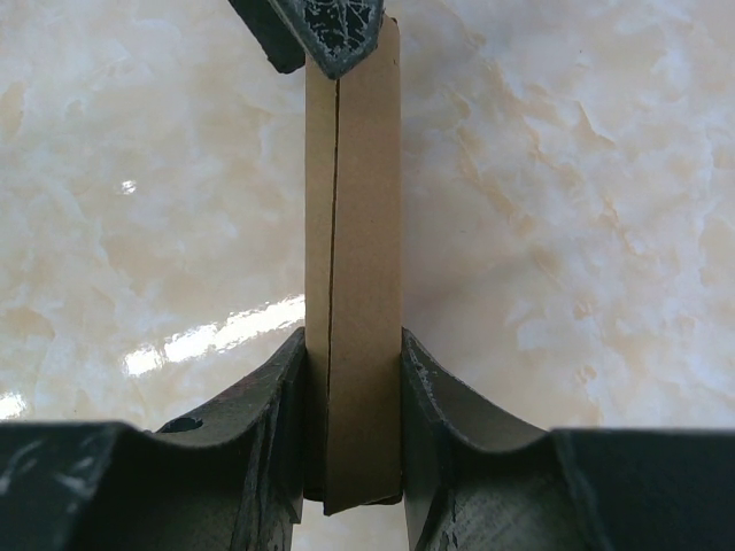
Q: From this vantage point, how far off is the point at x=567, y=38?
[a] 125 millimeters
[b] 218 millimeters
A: b
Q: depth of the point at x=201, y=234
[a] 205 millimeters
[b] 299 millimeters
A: a
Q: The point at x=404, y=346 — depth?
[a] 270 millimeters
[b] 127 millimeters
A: b
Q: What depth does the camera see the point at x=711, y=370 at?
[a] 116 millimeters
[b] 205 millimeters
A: b
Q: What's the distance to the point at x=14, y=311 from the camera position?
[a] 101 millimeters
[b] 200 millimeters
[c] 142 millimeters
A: b
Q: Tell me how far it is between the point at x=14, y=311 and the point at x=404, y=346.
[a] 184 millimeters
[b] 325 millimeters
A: a
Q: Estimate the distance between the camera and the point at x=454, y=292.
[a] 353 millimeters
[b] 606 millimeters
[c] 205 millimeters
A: c
